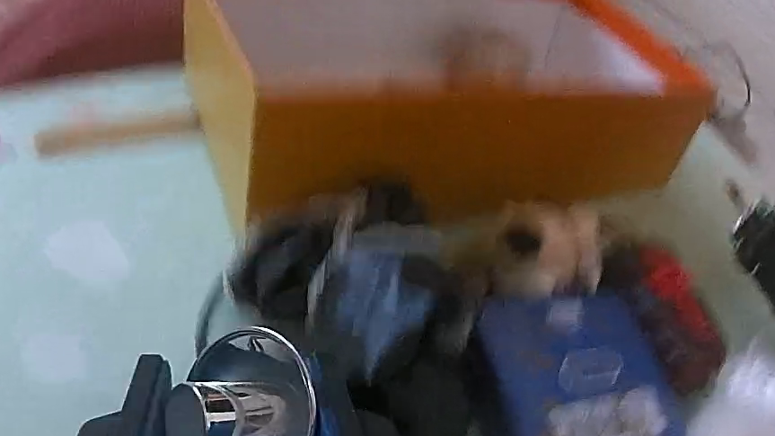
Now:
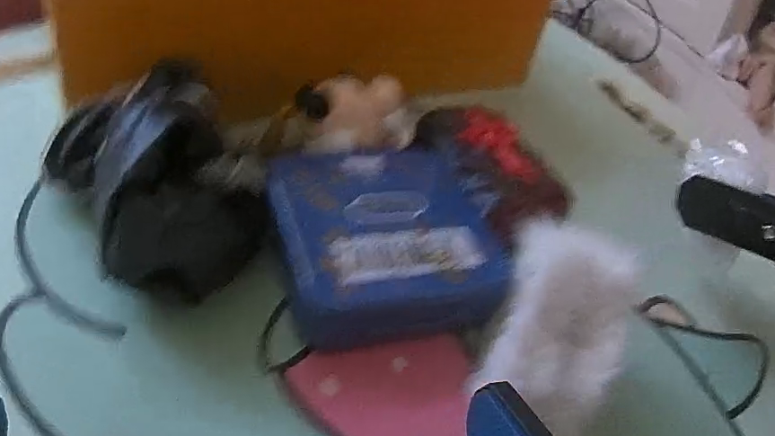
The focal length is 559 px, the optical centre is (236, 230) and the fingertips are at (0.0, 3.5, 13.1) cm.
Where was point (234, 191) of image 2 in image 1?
[464, 355]
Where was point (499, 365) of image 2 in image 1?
out of view
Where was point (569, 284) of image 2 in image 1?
out of view
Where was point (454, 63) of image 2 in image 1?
[615, 173]
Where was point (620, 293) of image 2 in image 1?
out of view
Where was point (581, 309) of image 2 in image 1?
out of view
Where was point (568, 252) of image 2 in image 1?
[747, 435]
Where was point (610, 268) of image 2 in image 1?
out of view
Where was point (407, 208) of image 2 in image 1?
[606, 368]
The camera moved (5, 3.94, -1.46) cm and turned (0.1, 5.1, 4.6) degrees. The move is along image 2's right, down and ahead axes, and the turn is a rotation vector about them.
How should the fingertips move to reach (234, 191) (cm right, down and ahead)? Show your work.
Same point in image 1: (464, 355)
Lens distortion: too large to triangulate
Depth ≈ 15.6 cm
Right of the camera = (x − centre x) × depth ÷ focal length = (234 − 236) × 15.6 ÷ 559 = -0.1 cm
Down from the camera = (y − centre y) × depth ÷ focal length = (191 − 230) × 15.6 ÷ 559 = -1.1 cm
Offset = (right, down, depth) − fingertips = (-0.1, -1.1, 15.6) − (0.0, 3.5, 13.1) = (-0.1, -4.6, 2.5) cm
Would closing now pinch that exact spot? no
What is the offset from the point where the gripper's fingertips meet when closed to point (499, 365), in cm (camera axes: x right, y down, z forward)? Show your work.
Same point in image 1: out of view, so can't triangulate
Depth ≈ 12.3 cm
Right of the camera ≈ 6.4 cm
Down from the camera ≈ 3.3 cm
Offset = (right, down, depth) − fingertips = (6.4, 3.3, 12.3) − (0.0, 3.5, 13.1) = (6.4, -0.2, -0.8) cm
Would closing now pinch that exact spot? no
